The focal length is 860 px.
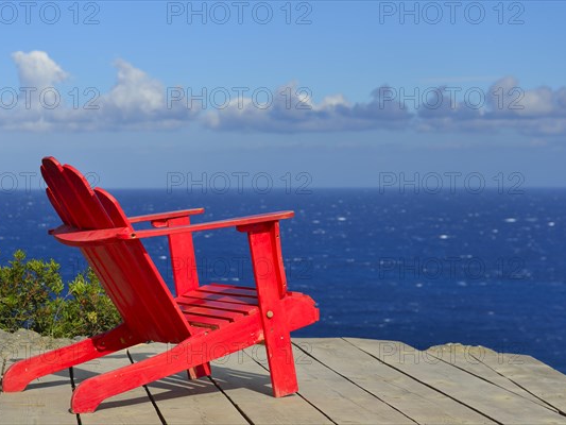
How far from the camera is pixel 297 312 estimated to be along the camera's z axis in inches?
142

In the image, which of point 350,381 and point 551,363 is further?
point 551,363

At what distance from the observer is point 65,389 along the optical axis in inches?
151

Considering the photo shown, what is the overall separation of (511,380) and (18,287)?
3.55 meters

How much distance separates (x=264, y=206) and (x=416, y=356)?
243ft

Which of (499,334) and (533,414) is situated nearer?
(533,414)

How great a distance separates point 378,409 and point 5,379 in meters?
1.64

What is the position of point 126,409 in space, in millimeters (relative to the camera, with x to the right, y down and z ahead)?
(-634, 800, 3484)

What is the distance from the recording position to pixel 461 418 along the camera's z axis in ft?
11.2

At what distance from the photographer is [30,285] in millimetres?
6053

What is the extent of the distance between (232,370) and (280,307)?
2.51 ft

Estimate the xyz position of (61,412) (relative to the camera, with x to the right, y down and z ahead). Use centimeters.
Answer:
(-89, 80, 343)

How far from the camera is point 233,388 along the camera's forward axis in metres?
3.81

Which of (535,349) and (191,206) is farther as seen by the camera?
(191,206)

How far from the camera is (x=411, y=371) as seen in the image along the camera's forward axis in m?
4.21

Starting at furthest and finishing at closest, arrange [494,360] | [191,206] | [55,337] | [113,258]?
[191,206] > [55,337] > [494,360] > [113,258]

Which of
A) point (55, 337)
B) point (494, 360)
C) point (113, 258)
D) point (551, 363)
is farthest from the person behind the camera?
point (551, 363)

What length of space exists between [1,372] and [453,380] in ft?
7.13

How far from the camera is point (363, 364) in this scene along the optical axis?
434 cm

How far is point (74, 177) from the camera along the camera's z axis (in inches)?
127

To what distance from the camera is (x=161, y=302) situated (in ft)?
10.9

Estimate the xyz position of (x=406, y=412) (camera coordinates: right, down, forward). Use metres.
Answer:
(0.49, 0.80, 3.45)

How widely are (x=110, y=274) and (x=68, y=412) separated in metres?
0.57
